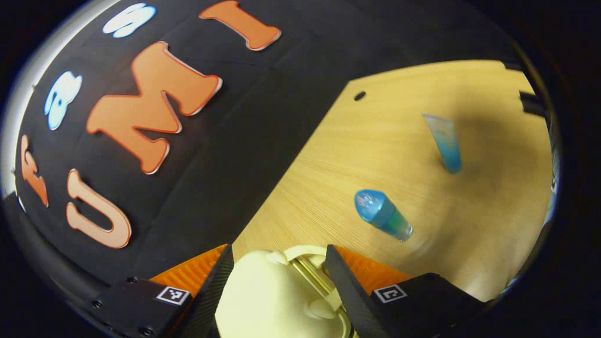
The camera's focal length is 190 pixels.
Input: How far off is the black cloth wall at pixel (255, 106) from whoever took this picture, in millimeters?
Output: 568 mm
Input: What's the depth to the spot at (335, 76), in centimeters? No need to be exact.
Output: 70 cm
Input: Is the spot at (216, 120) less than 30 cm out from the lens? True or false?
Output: false
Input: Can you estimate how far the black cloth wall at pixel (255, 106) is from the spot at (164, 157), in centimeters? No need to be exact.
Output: 35 cm
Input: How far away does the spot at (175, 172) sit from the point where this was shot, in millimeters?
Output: 493 mm
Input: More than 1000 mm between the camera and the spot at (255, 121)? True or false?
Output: false
